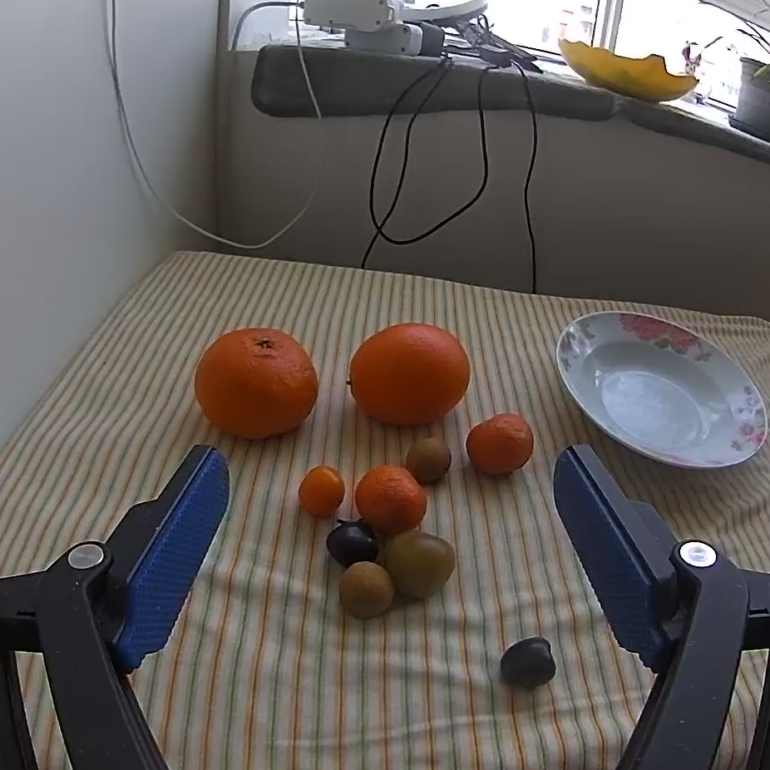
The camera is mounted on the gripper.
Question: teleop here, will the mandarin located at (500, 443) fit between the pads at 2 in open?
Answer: Yep

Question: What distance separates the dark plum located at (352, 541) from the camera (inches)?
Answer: Approx. 8.8 in

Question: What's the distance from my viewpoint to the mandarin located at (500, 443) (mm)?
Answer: Approx. 272 mm

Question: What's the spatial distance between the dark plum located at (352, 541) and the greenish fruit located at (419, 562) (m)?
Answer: Approx. 0.034 m

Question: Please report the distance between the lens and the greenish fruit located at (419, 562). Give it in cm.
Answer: Approx. 21.0 cm

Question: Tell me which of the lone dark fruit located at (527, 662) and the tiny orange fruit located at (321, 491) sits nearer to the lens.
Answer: The lone dark fruit

